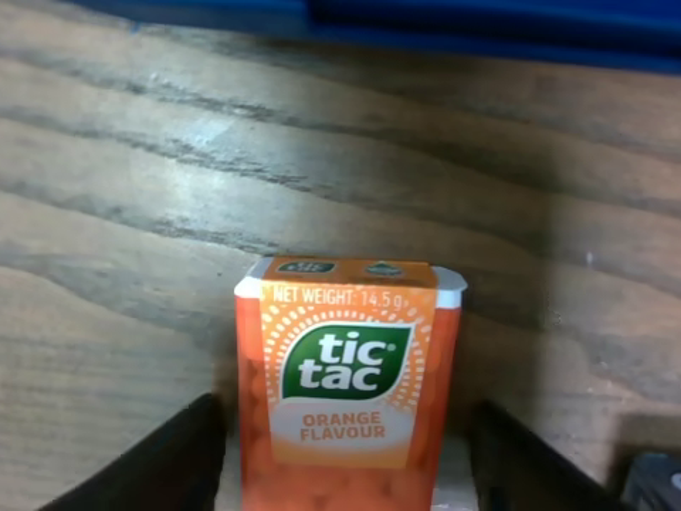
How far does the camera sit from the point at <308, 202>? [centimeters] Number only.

8.9

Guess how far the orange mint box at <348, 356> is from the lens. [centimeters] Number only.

7.5

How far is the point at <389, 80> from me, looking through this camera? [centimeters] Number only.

8.4

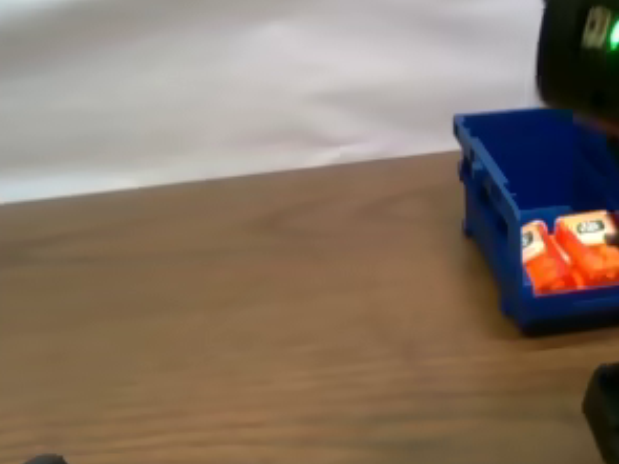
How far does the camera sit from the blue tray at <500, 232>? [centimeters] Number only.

39.5

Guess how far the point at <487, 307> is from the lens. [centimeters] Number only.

41.5

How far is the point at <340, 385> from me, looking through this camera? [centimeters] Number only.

37.1

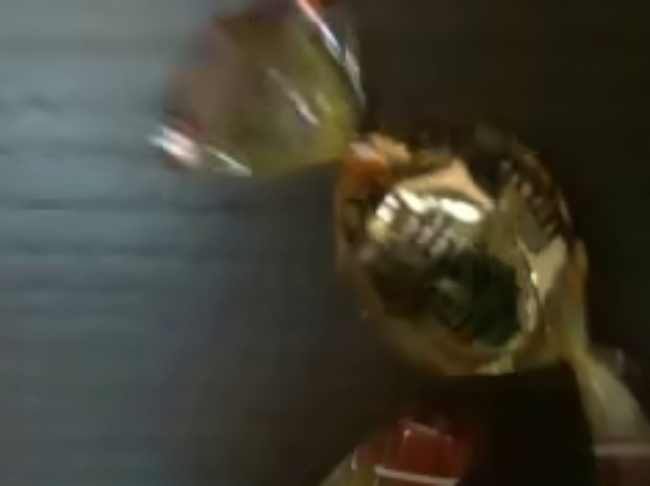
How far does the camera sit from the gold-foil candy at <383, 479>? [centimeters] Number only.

9.5

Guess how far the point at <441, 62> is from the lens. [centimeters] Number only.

9.6

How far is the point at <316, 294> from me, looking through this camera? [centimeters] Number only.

10.1

